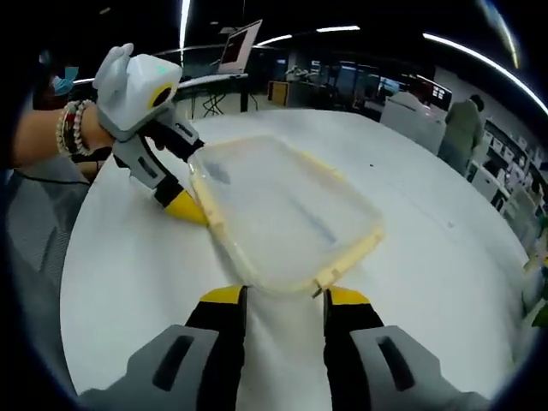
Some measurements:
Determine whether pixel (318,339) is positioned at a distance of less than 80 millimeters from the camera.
no

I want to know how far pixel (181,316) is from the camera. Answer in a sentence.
The depth is 114 millimeters.

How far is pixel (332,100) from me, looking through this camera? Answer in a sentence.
The camera is 4152 millimeters from pixel (332,100).

